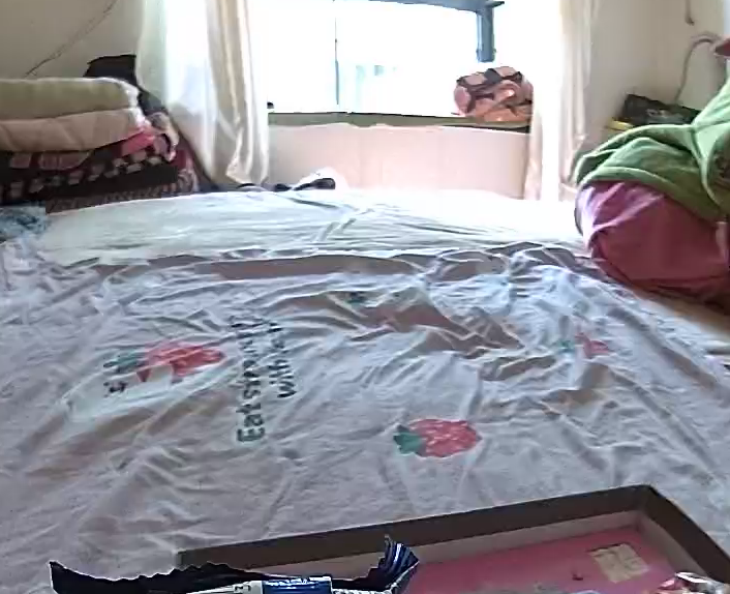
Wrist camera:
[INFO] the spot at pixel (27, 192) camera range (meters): 1.682
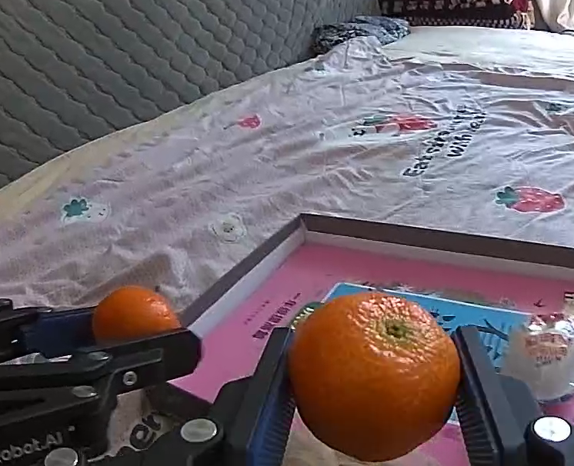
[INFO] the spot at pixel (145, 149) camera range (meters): 0.706
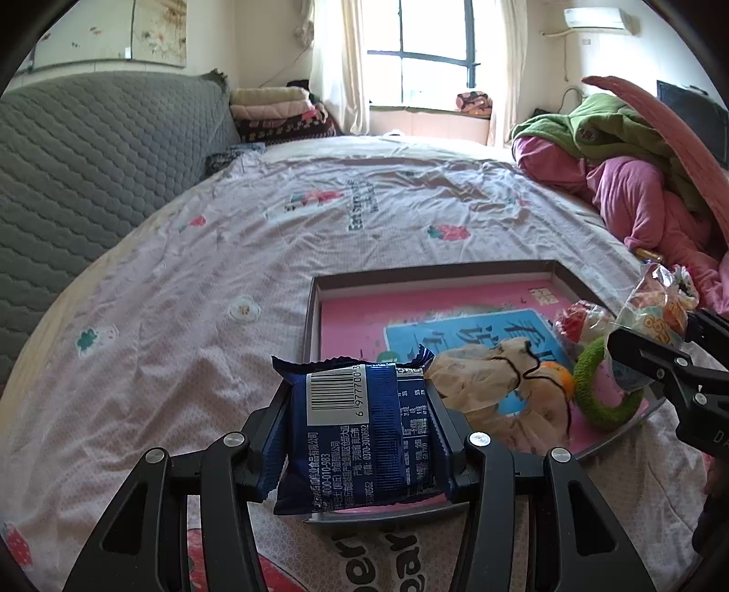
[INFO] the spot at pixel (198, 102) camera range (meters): 0.878
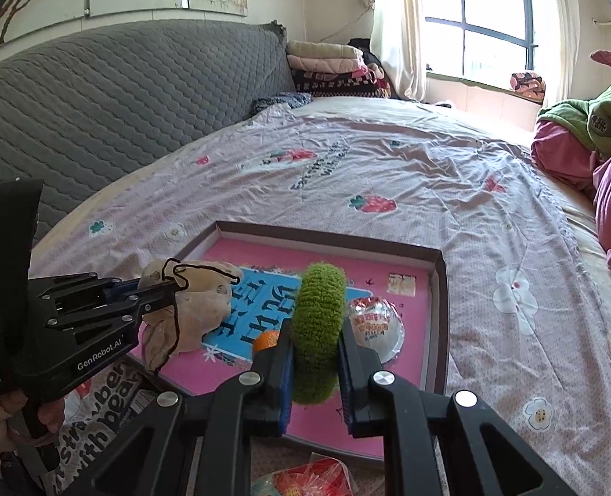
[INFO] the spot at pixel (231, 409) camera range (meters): 0.062
